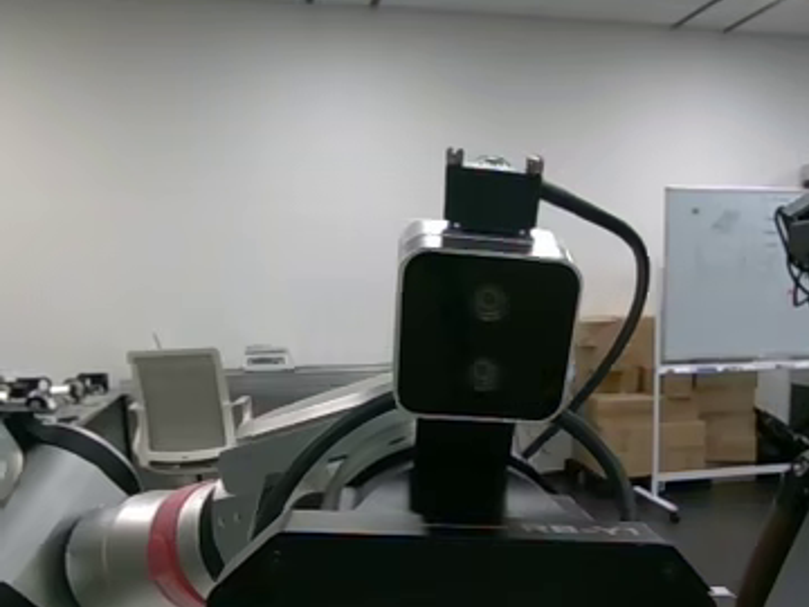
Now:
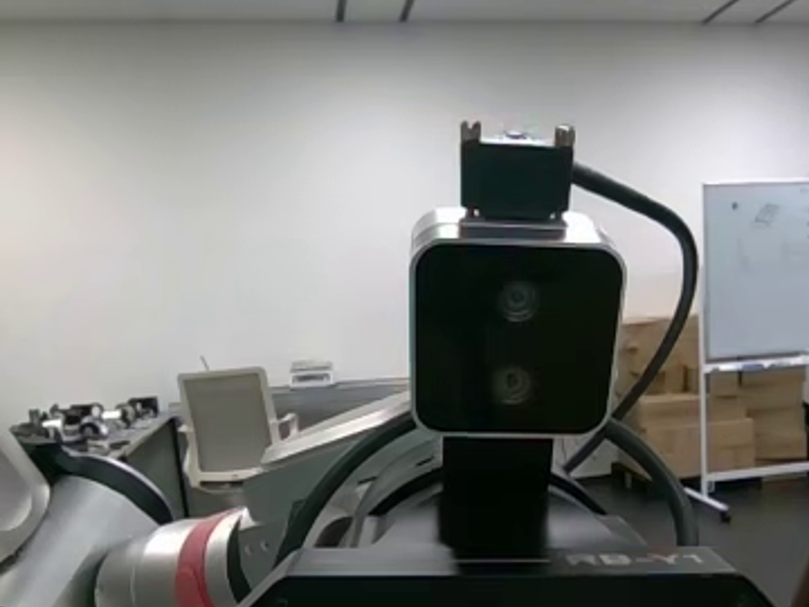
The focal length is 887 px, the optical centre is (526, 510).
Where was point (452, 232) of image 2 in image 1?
[436, 242]
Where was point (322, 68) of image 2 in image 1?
[290, 49]
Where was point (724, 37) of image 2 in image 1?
[692, 43]
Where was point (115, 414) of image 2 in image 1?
[64, 389]
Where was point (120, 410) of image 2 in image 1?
[68, 385]
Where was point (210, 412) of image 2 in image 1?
[162, 391]
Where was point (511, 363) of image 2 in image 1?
[481, 356]
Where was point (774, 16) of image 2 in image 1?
[742, 26]
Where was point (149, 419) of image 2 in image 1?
[99, 395]
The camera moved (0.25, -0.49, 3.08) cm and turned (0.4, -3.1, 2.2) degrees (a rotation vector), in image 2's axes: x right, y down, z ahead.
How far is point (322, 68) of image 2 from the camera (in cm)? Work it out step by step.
Same point in image 1: (290, 49)
Lens distortion: small
Corrected for the turn = (290, 49) rotated by (-0.4, 3.1, -2.2) degrees = (324, 71)
Disparity in y = 71 - 68 = 3 px, too small to triangulate
Depth by eye: about 468.1 cm
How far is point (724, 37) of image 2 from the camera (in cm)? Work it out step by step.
Same point in image 1: (692, 43)
Lens distortion: small
Corrected for the turn = (692, 43) rotated by (-0.4, 3.1, -2.2) degrees = (723, 39)
Disparity in y = 39 - 37 = 2 px, too small to triangulate
Depth by eye: about 509.0 cm
